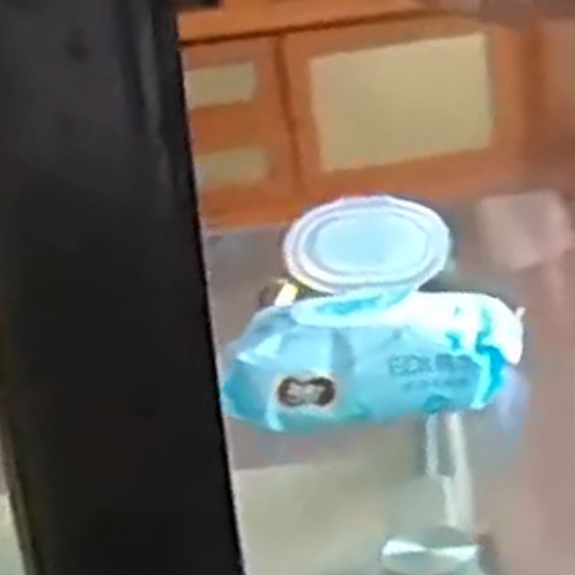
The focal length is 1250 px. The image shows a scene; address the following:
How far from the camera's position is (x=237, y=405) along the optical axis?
2.567 feet

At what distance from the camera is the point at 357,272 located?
2.742ft

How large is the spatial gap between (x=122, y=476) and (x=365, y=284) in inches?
21.78

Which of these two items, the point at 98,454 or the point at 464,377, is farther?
the point at 464,377

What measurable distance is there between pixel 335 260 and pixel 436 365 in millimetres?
112

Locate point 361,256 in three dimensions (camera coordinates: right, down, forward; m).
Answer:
(0.049, -0.021, 0.829)

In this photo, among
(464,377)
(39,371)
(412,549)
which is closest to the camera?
(39,371)

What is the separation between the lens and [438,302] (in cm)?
83.1

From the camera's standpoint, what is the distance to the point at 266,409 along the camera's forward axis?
2.541 feet

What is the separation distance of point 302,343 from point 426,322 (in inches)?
3.39

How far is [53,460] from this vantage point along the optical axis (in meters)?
0.294

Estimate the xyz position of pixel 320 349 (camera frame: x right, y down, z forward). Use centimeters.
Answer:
(2.1, 3.8, 77.3)

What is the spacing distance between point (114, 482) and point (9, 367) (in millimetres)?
36

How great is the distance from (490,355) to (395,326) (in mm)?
67

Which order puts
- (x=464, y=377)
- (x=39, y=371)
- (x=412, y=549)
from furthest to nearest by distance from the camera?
1. (x=464, y=377)
2. (x=412, y=549)
3. (x=39, y=371)

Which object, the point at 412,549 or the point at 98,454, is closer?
the point at 98,454

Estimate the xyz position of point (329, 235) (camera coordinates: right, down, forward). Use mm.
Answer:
(27, -34, 823)

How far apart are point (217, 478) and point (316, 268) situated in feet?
1.803

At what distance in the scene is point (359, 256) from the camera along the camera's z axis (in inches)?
32.63

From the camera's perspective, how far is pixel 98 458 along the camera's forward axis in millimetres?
292

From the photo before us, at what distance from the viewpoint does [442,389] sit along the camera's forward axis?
2.499 feet

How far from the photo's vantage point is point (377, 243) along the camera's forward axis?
81.9 cm

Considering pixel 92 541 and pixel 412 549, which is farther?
pixel 412 549
